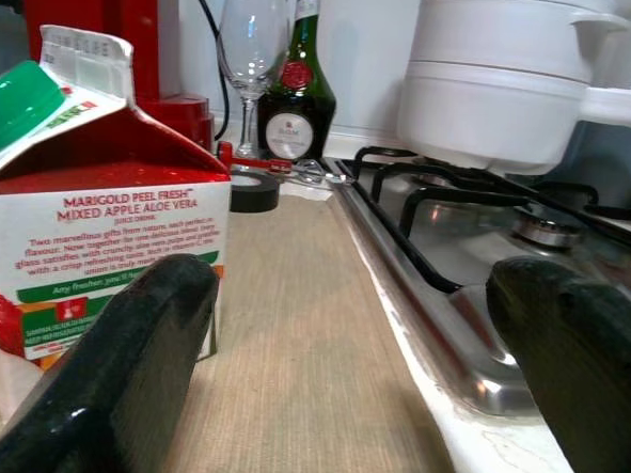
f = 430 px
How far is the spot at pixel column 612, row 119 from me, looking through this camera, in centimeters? 42.6 cm
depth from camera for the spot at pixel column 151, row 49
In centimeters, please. 41.4 cm
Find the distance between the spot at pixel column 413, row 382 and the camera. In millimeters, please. 166 mm
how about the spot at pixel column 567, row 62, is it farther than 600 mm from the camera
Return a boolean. false
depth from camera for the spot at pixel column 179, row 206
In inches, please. 5.4 in
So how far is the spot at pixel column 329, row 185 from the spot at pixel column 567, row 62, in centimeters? 25.2 cm
